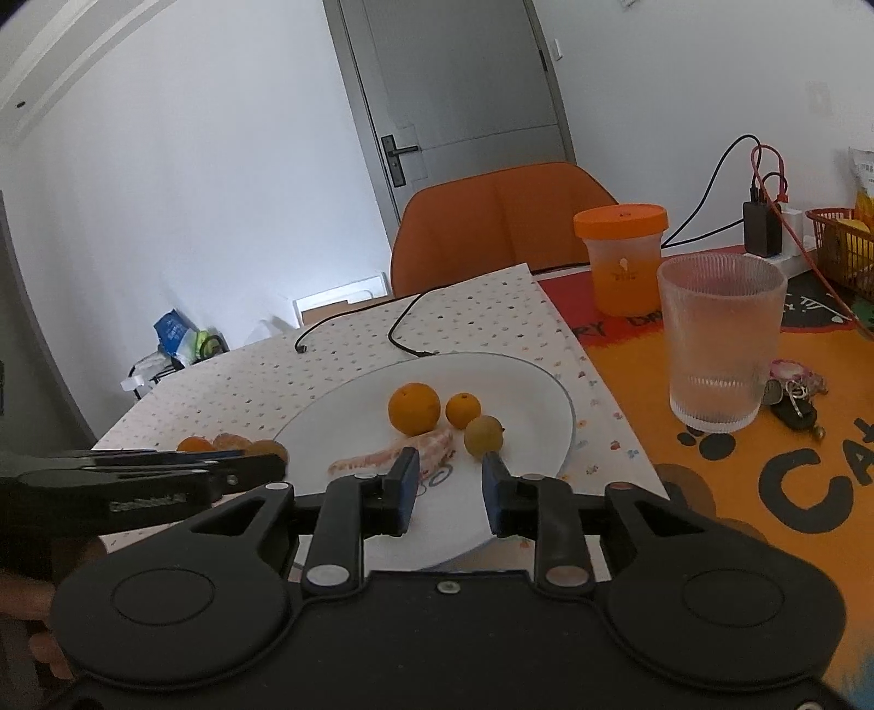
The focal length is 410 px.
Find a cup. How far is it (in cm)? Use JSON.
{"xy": [720, 301], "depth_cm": 18.3}
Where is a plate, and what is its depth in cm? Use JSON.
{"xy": [344, 425], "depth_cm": 31.4}
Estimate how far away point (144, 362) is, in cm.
180.9
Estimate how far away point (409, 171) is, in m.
1.648
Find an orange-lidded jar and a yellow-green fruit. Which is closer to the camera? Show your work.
Orange-lidded jar: pixel (620, 235), depth ≈ 36.5 cm
Yellow-green fruit: pixel (484, 435), depth ≈ 25.2 cm
Compare the depths: 25.2 < 36.5
Answer: yellow-green fruit
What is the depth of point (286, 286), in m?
1.858
